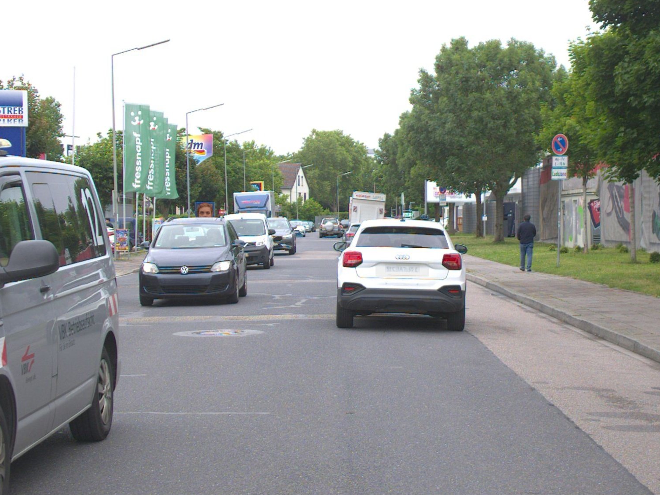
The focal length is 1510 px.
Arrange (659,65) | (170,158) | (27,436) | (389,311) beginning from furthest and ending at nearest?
(170,158), (659,65), (389,311), (27,436)

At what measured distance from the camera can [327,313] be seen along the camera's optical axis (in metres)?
24.0

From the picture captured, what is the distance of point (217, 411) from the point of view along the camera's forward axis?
39.5ft

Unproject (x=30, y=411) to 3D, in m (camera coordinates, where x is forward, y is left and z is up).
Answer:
(7.85, 1.56, -0.85)

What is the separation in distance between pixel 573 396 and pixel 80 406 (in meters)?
5.66

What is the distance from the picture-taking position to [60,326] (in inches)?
338

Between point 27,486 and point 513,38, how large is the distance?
2729 inches

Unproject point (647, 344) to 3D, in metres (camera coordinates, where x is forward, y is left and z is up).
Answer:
(18.71, -3.95, -1.20)

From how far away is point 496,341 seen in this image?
19.3 m

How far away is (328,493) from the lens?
333 inches

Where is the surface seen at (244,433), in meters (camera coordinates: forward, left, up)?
(10.78, 0.61, -1.32)

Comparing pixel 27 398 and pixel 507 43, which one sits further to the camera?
pixel 507 43

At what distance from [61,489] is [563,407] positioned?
5317 millimetres

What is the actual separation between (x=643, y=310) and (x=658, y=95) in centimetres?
729

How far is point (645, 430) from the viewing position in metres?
11.5

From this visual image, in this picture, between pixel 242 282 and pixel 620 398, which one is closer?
pixel 620 398

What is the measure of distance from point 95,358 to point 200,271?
17.2m

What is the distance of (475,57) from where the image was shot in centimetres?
7613

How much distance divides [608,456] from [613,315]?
45.2 ft

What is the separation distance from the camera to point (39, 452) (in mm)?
8171

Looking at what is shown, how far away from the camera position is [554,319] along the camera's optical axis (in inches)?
977

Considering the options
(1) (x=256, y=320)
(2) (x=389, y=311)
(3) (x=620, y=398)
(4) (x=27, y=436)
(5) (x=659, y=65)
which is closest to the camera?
(4) (x=27, y=436)

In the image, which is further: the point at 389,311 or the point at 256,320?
the point at 256,320
